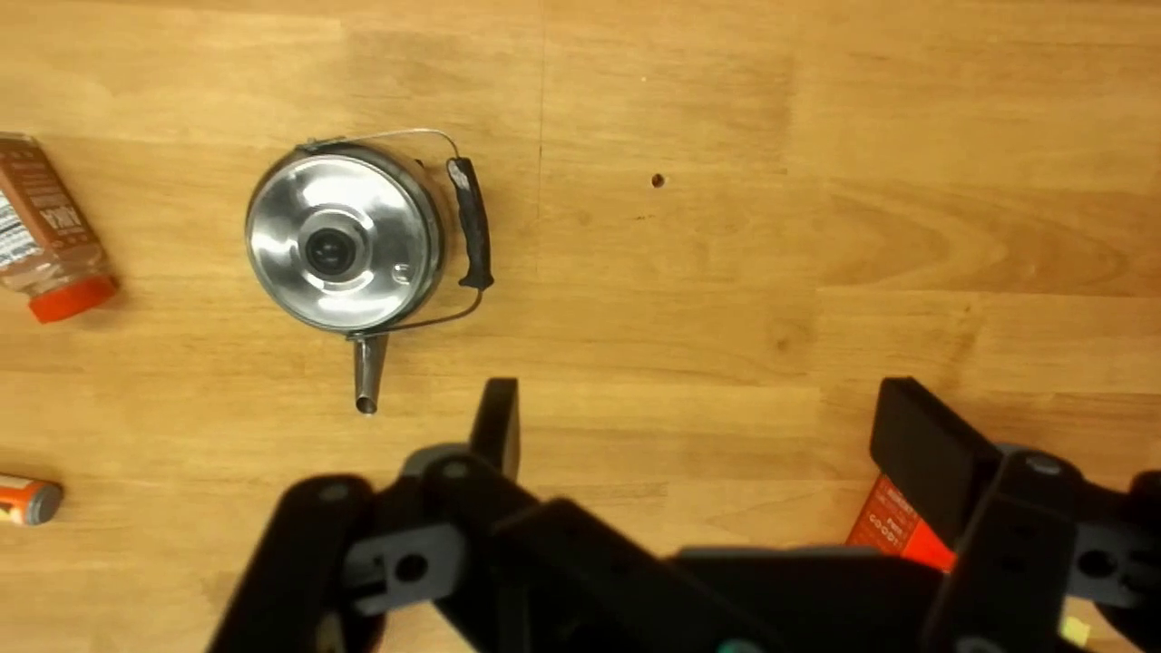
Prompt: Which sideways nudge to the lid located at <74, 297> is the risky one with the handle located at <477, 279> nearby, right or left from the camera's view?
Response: right

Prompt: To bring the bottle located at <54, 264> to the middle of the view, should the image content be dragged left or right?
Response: right

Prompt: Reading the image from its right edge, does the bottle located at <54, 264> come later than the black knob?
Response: yes

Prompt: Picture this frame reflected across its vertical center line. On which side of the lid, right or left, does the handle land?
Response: left

